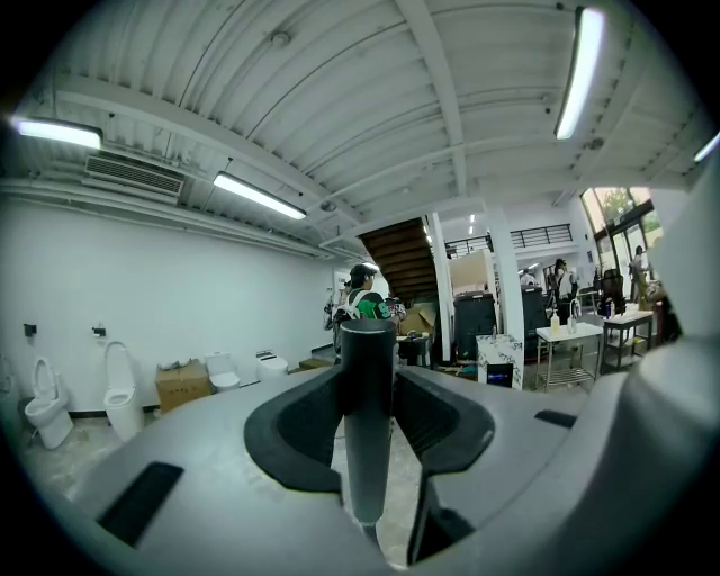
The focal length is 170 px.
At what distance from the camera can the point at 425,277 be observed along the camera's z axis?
3.87 metres

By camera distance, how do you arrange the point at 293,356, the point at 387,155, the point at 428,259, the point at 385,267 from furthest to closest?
the point at 385,267 > the point at 428,259 > the point at 293,356 > the point at 387,155

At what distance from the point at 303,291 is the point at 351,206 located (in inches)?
82.15

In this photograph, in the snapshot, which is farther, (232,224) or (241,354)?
(241,354)

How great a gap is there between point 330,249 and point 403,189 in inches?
77.96

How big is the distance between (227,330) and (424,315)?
2949 millimetres

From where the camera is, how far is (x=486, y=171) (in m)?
1.72

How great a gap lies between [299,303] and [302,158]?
2.74 metres

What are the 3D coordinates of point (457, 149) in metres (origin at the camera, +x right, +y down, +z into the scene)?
(0.864, -1.300, 1.207)

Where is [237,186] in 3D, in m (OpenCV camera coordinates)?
(-1.254, -0.996, 1.286)

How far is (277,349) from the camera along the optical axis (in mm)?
2858

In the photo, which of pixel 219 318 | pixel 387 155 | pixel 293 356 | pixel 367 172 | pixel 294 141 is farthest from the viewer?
pixel 293 356

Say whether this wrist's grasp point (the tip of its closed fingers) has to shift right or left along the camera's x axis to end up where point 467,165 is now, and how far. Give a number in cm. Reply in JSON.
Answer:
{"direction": "right", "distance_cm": 128.9}

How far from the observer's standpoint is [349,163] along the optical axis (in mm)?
1690

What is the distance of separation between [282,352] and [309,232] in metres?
2.45

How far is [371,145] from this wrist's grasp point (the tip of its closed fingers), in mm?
2032

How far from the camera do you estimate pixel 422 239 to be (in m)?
3.12

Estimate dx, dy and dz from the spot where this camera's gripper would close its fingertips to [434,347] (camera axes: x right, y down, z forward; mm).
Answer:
(1092, 899, 2372)

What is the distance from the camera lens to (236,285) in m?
2.36

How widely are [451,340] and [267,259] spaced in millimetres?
3466

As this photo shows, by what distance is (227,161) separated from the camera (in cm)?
125.9

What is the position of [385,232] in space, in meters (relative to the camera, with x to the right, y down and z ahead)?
(0.393, -1.074, 3.204)

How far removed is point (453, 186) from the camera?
82.34 inches

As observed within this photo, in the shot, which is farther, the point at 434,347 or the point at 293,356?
the point at 293,356

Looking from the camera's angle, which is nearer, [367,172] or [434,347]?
[367,172]

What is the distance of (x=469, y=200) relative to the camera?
6.609 feet

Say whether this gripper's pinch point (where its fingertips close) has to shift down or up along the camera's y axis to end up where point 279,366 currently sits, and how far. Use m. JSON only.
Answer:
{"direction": "down", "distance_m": 1.171}
